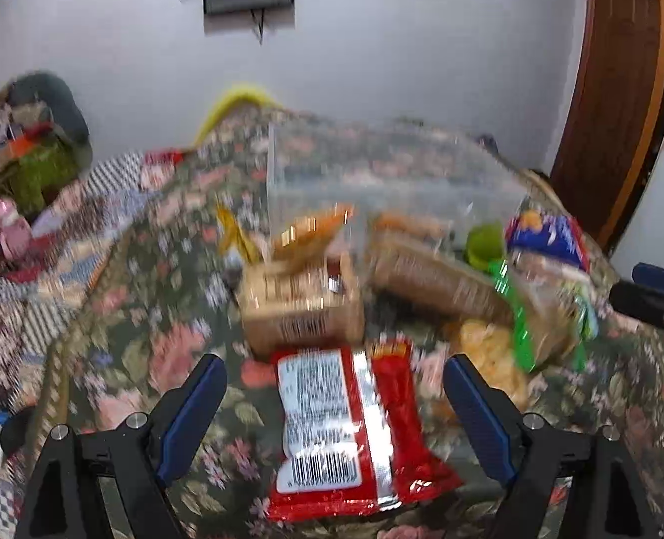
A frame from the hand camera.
i need the depth for the red packet
Roughly is fine. Say it as you would aloud. Answer: Thirteen centimetres
From where the camera is, is the point at 262,472 the more distant one compared to the point at 166,117? Return a boolean. Answer: False
How far would I have to move to get from the point at 322,46 to the point at 411,113 in a straight line? Roughly is fine. Say it as you would aloud. Answer: Sixty-one centimetres
